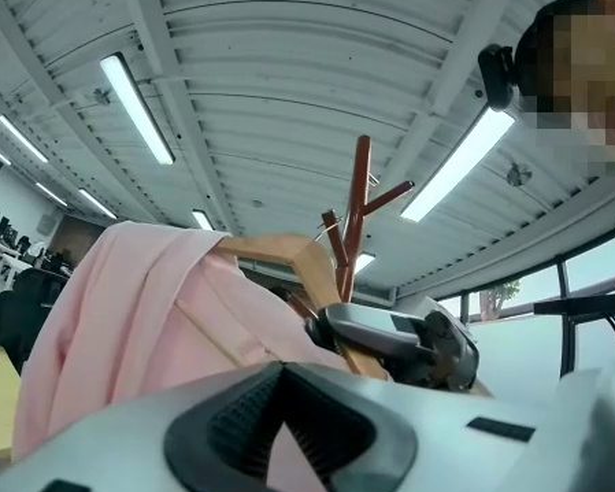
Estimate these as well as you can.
- The spot at pixel (x=303, y=208) and the spot at pixel (x=184, y=219): how much farther off is the second one?
(1) 1.10 metres
(2) 0.77 metres
(3) 0.54 metres
- 1
- I'm trying to figure out if the spot at pixel (x=137, y=152) or the spot at pixel (x=399, y=96) is closer to the camera. Which?
(1) the spot at pixel (x=137, y=152)
(2) the spot at pixel (x=399, y=96)
- 2
- please estimate depth for the spot at pixel (x=270, y=174)
(1) 2.37 metres
(2) 0.39 metres
(3) 0.71 metres
(4) 1.30 metres
- 1
- Is the spot at pixel (x=243, y=140) nearer to the camera than the spot at pixel (x=367, y=274), or the other way round?
(1) the spot at pixel (x=243, y=140)
(2) the spot at pixel (x=367, y=274)
- 1
